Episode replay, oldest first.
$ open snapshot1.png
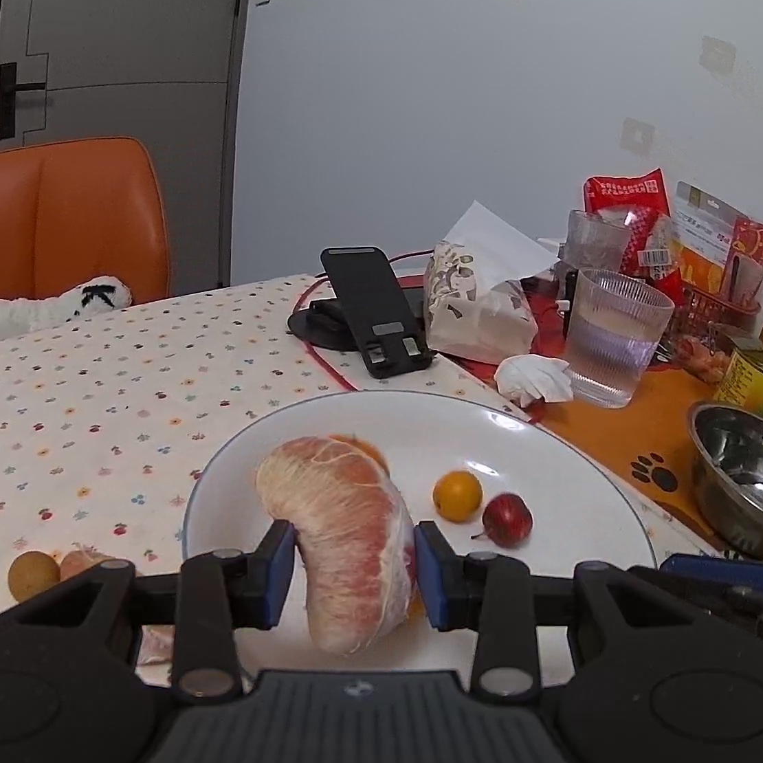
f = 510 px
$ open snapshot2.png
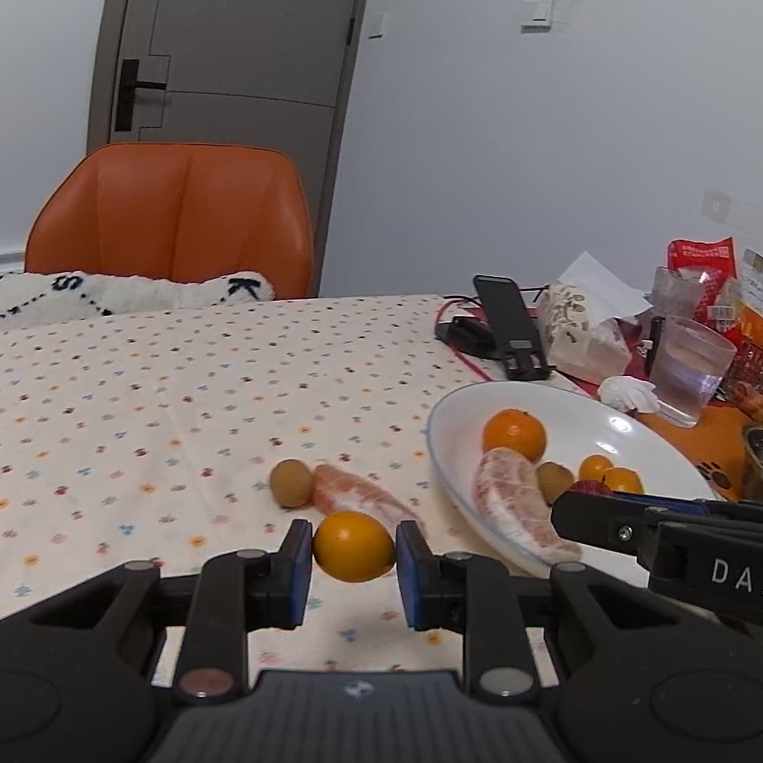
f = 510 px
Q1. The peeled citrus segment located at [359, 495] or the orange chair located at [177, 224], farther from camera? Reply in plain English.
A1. The orange chair lies farther out.

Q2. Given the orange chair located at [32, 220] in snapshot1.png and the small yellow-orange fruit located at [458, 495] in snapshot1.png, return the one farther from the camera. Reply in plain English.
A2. The more distant is the orange chair.

